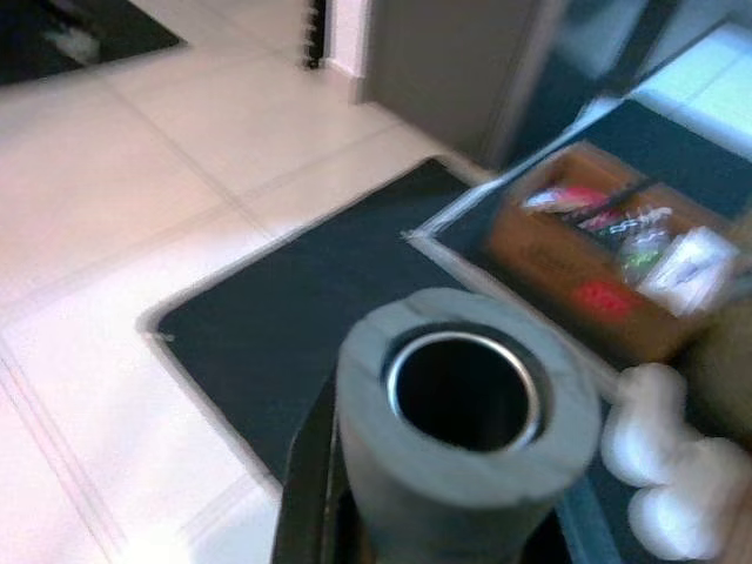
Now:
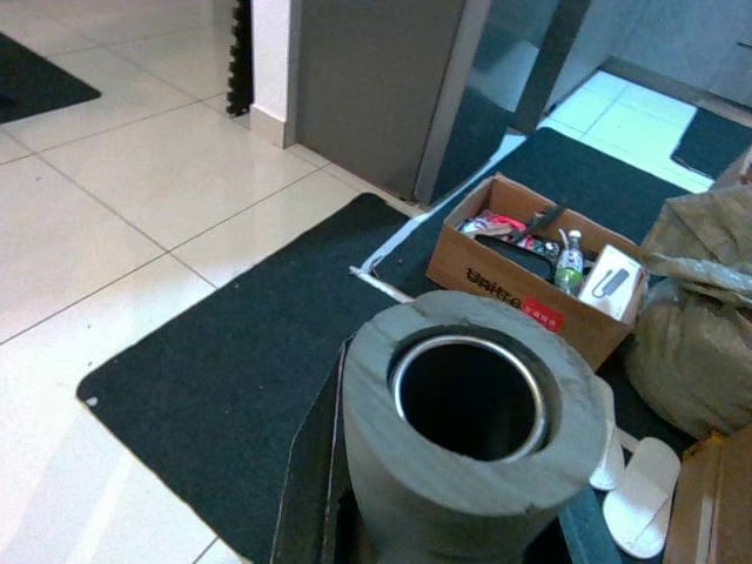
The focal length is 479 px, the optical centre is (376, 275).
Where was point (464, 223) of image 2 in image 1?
[532, 195]
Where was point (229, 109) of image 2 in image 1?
[304, 62]
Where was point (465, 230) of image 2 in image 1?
[535, 202]
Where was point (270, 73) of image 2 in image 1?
[348, 25]
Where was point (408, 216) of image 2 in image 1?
[476, 182]
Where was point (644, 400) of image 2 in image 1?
[711, 397]
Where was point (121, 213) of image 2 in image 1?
[196, 160]
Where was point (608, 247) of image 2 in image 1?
[694, 230]
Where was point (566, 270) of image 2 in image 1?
[641, 252]
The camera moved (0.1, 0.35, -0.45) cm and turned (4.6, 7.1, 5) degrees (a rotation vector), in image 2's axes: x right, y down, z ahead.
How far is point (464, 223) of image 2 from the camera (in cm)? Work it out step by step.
Same point in image 1: (532, 195)
Lens distortion: small
Corrected for the turn = (532, 195) rotated by (-4.6, -7.1, -5) degrees = (462, 226)
Shift in y = 226 − 223 = 3 px, too small to triangulate
Estimated depth ≈ 121.9 cm
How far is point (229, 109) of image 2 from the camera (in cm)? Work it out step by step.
Same point in image 1: (304, 62)
Lens distortion: small
Corrected for the turn = (304, 62) rotated by (-4.6, -7.1, -5) degrees = (228, 111)
Shift in y = 111 − 109 = 2 px, too small to triangulate
Estimated depth ≈ 155.8 cm
